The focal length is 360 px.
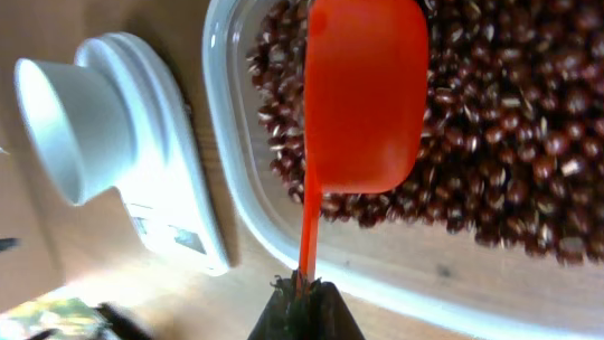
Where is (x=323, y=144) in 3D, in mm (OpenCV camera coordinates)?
(6, -7, 96)

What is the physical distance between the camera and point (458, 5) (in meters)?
0.105

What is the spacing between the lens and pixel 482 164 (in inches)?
4.50

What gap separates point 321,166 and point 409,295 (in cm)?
5.3

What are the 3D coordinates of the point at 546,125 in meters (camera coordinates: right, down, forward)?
(0.069, -0.013, 0.100)

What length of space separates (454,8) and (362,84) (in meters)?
0.042

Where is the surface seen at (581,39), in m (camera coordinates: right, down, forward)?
(0.071, -0.033, 0.089)

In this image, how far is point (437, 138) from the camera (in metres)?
0.118

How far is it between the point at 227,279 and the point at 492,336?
0.950 ft

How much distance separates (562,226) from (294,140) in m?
0.098

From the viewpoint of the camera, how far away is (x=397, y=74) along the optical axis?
0.306 feet

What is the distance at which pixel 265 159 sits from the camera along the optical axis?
160mm

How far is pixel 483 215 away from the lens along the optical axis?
118 mm

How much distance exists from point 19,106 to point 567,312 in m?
0.919

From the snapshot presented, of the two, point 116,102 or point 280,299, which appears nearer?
point 280,299

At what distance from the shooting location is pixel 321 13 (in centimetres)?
9.4

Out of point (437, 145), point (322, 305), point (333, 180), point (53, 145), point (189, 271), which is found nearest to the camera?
point (322, 305)

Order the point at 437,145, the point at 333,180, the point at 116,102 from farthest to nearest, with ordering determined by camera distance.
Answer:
the point at 116,102, the point at 437,145, the point at 333,180

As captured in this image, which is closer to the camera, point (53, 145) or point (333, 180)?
point (333, 180)

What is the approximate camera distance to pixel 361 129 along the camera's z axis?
9.4cm

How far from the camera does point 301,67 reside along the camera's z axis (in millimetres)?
140

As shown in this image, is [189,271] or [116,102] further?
[189,271]

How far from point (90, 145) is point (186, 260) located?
0.152 meters
